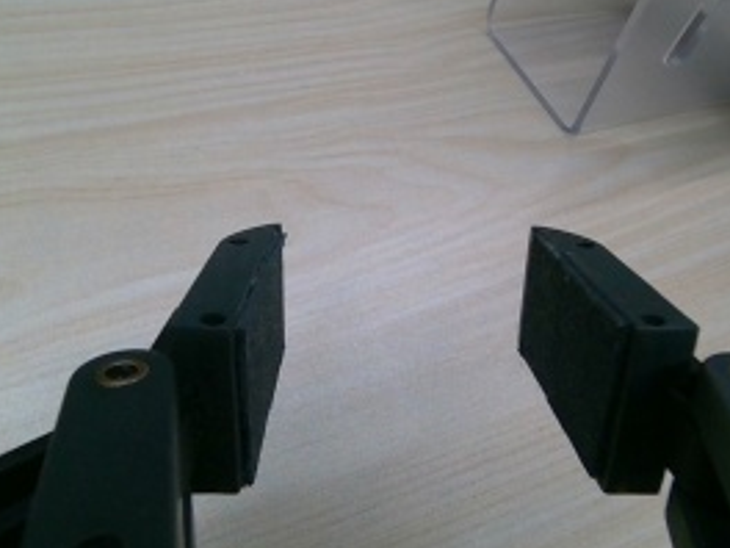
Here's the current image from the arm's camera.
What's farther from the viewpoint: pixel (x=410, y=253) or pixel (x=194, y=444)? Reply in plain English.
That's pixel (x=410, y=253).
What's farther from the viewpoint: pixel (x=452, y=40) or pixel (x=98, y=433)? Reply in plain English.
That's pixel (x=452, y=40).
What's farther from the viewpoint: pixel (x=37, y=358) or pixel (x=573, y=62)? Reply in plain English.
That's pixel (x=573, y=62).
